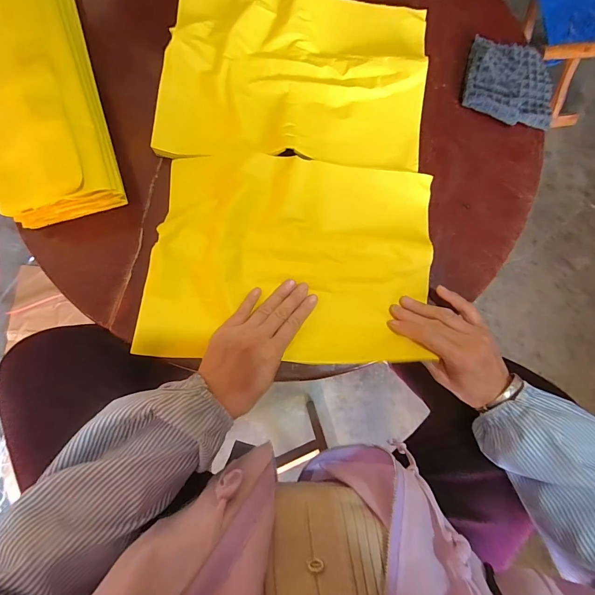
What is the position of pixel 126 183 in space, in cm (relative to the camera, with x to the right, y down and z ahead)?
(-22.5, -15.0, 43.9)

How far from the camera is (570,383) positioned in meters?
0.99

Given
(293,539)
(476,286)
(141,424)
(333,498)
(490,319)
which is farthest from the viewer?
(490,319)

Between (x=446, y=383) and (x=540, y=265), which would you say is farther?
(x=540, y=265)

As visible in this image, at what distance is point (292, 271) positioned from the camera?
1.388 ft

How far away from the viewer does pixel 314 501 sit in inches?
10.20

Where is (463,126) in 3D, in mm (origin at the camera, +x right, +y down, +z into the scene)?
(228, -235, 458)

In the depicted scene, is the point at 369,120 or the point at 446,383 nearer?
the point at 446,383

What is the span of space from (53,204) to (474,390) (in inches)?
20.57

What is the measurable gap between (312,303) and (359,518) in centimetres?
23.2

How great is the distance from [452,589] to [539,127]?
0.55 m

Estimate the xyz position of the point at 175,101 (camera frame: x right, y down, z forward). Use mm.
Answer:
(-155, -249, 423)

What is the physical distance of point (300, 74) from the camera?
0.45m

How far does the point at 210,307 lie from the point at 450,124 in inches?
16.00

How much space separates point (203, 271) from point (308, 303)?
0.14 metres

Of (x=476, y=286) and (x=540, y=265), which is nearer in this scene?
(x=476, y=286)

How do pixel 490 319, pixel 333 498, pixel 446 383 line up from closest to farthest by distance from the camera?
1. pixel 333 498
2. pixel 446 383
3. pixel 490 319

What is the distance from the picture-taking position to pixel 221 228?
415 mm

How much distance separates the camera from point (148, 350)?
1.258 feet

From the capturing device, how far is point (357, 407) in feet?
2.96

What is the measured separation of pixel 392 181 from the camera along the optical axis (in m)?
0.42

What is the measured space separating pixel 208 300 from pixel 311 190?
189 mm

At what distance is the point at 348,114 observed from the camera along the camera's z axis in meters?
0.45
